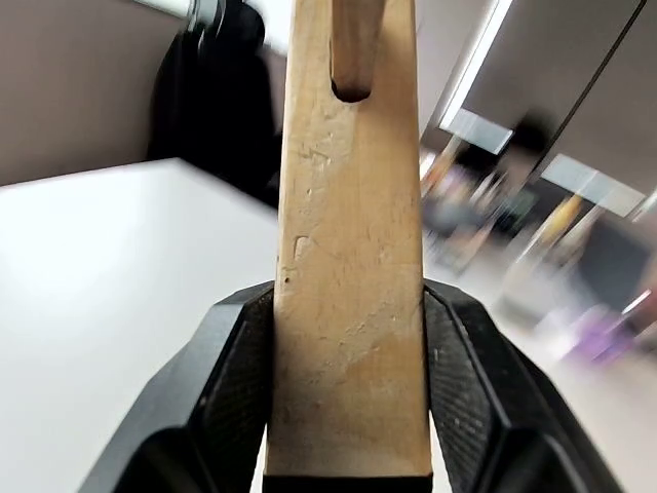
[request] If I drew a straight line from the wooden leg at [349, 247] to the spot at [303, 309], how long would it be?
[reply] 0.021 m.
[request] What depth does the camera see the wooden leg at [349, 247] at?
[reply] 0.084 m.
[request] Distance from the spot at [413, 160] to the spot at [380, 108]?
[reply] 0.018 m.
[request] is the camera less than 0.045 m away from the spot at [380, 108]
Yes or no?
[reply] No.
